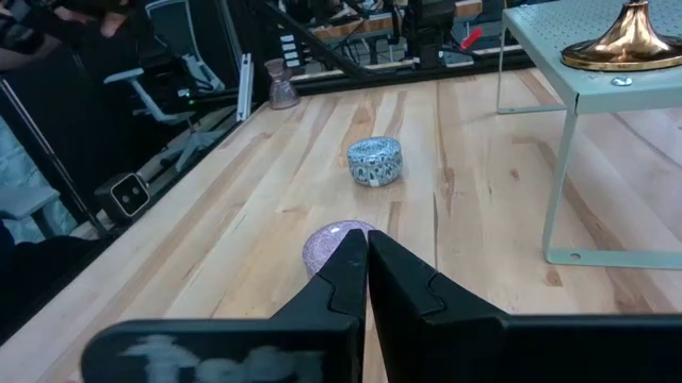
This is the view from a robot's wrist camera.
What's the z-distance of the patterned round holder near x=375, y=155 from the camera?
373 mm

What's the minimum gripper opening that fits around the patterned round holder near x=375, y=155?
57 mm

